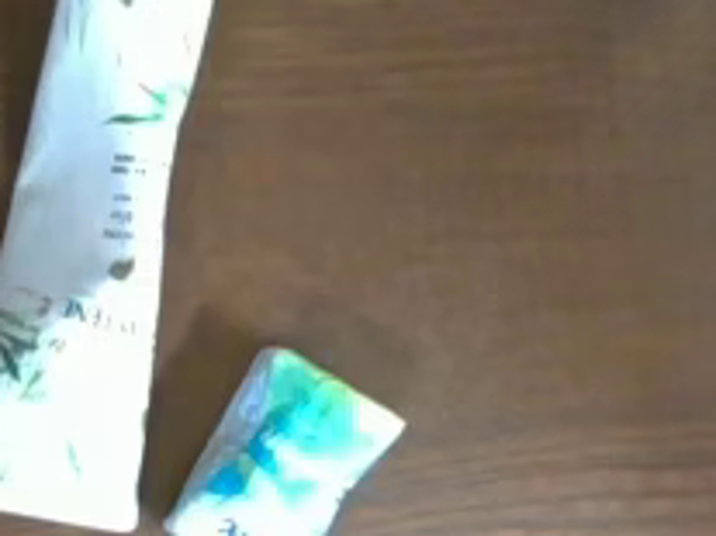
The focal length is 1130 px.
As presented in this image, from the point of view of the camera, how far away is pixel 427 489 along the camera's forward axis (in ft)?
1.362

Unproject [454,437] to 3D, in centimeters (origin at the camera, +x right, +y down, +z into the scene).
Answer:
(3.4, 6.3, 42.2)

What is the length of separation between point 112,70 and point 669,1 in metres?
0.241

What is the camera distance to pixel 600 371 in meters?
0.448

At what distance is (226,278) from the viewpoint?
1.304 feet

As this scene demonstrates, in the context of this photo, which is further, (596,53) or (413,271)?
(596,53)

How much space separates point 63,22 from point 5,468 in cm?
14.3

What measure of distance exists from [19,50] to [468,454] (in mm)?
217

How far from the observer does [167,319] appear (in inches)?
15.24

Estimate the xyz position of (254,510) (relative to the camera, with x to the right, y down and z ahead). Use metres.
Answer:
(-0.034, 0.078, 0.358)

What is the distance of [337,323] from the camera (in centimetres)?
41.0

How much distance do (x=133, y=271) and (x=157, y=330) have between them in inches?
1.93

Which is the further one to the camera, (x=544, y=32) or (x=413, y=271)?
(x=544, y=32)

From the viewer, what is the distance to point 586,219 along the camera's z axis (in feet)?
1.490

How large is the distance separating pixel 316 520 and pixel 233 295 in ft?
0.281

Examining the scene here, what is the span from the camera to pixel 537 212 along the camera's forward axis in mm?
446

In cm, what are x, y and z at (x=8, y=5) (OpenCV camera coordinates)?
(-12.0, -9.1, 38.1)

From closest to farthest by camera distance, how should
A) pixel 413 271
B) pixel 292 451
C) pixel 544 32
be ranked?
pixel 292 451
pixel 413 271
pixel 544 32

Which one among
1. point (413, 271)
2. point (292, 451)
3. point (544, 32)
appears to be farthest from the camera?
point (544, 32)

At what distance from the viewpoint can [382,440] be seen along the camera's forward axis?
0.378 metres

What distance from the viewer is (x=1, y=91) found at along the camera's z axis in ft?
1.234

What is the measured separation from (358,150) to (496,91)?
6.2cm
